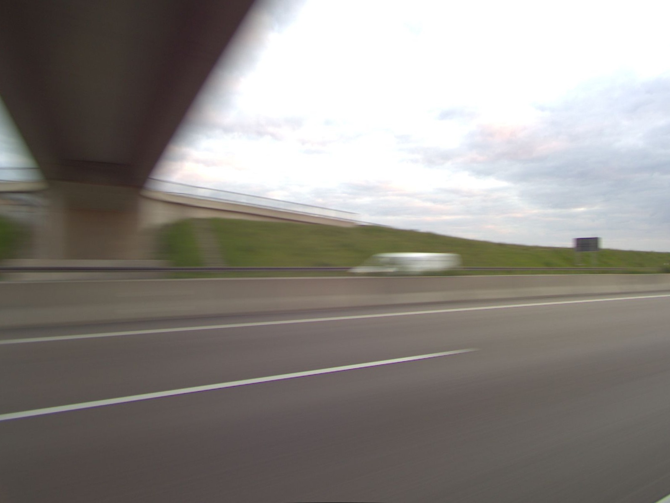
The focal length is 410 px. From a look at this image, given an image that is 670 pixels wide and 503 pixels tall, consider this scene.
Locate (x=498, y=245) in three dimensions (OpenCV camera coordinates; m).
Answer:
(21.11, -0.82, 52.90)

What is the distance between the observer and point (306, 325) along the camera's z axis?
8.62 m

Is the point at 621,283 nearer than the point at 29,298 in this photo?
No

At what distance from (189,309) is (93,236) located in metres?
22.7

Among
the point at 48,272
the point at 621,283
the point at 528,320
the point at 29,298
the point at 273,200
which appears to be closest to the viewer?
the point at 29,298

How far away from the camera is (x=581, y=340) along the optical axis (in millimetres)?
7472

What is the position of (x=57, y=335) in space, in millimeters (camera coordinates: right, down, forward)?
(-4792, 1399, 7157)

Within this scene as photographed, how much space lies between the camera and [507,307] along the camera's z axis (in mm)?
12202

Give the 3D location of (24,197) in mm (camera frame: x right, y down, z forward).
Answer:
(-22285, -3725, 29897)

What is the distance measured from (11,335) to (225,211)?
3229cm

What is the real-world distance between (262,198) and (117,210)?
14.9 metres

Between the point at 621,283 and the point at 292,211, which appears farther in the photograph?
the point at 292,211

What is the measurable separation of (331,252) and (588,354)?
32111 millimetres

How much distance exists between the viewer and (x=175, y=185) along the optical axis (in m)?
35.9

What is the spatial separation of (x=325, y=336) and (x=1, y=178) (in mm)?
33363

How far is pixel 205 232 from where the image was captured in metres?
34.6

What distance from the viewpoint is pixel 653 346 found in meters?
7.17

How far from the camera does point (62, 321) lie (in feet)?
25.9

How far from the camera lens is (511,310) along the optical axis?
1143 cm

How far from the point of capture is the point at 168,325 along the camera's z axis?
8.31 meters

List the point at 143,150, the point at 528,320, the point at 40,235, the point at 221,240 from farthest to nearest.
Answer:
the point at 221,240, the point at 40,235, the point at 143,150, the point at 528,320

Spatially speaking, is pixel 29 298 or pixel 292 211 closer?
pixel 29 298

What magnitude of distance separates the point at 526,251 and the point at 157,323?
53476 mm
